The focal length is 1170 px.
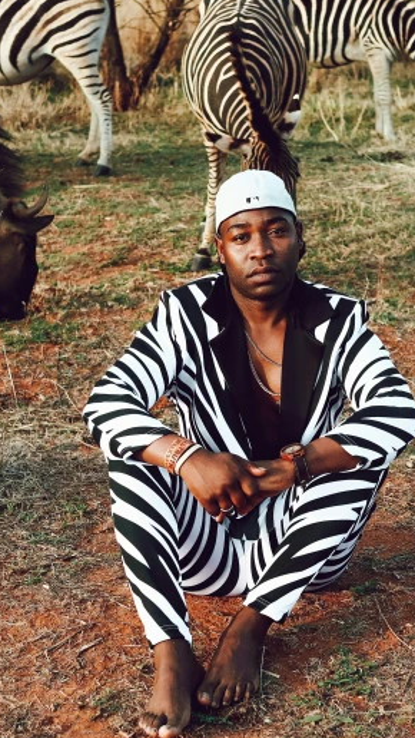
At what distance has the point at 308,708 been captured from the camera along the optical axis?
3268mm

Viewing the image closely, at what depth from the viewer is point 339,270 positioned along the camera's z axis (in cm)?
793

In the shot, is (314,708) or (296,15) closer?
(314,708)

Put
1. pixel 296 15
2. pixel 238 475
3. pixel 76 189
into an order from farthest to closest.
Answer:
pixel 296 15, pixel 76 189, pixel 238 475

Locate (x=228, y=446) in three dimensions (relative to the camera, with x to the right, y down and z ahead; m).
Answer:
(0.07, 0.25, 3.73)

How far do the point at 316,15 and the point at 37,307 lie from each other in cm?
710

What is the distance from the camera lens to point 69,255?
332 inches

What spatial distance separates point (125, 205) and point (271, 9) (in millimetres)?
2004

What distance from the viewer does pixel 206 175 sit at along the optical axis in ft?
35.8

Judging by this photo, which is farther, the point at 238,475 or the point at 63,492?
the point at 63,492

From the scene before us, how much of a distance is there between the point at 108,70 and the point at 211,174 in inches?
234

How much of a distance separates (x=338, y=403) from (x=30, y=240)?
4.01 m

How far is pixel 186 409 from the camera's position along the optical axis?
150 inches

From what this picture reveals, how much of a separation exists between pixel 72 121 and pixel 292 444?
1066cm

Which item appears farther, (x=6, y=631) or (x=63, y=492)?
(x=63, y=492)

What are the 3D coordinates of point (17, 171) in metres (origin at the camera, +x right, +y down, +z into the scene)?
(-1.22, -1.28, 7.65)

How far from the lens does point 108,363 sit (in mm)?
6339

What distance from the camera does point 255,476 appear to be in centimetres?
331

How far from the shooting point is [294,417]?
365 cm

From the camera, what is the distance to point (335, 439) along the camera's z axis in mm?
3361

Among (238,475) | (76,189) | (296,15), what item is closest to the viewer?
(238,475)

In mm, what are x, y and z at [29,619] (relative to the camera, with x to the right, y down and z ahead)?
(-573, 807, 3804)

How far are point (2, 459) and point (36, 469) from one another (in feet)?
0.50
